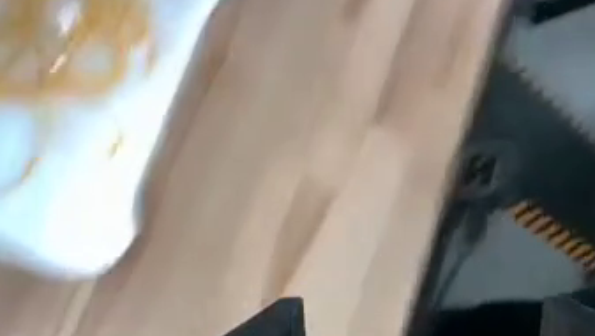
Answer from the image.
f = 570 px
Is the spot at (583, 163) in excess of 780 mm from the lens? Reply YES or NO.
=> YES.
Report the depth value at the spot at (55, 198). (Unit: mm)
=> Estimated at 328 mm.
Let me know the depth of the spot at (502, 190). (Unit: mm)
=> I'd say 518 mm.
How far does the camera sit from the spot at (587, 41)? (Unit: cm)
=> Somewhere near 205.8 cm.
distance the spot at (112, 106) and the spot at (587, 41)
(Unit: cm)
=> Straight line: 212.5 cm.
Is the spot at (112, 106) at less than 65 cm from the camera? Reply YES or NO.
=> YES.
